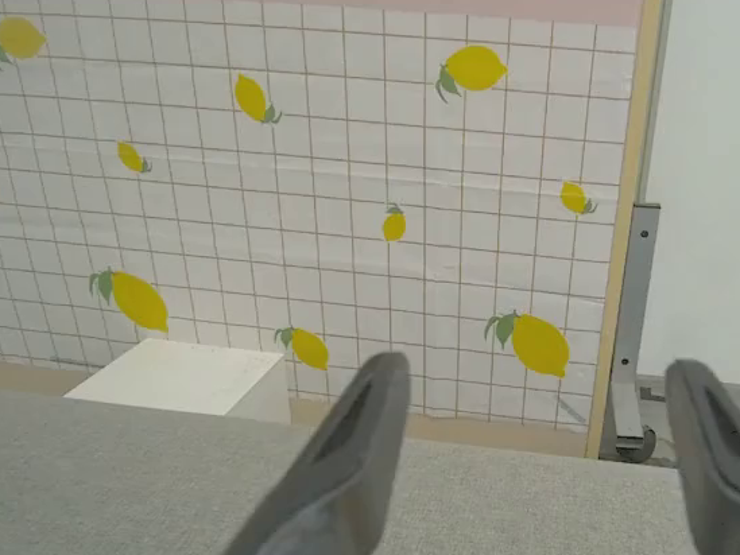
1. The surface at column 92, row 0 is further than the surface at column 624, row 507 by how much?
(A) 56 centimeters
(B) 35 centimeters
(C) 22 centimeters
A
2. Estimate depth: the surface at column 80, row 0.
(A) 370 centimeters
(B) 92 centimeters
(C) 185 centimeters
B
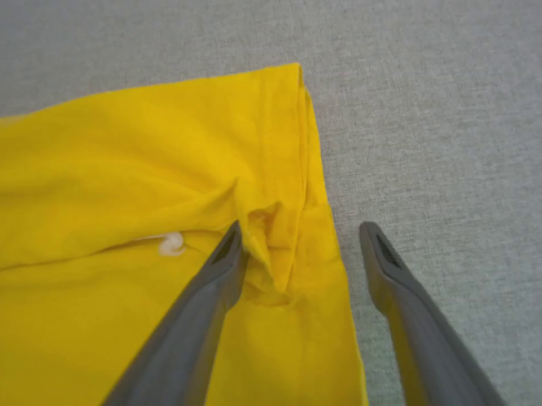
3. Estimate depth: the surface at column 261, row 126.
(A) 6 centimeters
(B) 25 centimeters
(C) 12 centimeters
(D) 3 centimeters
C
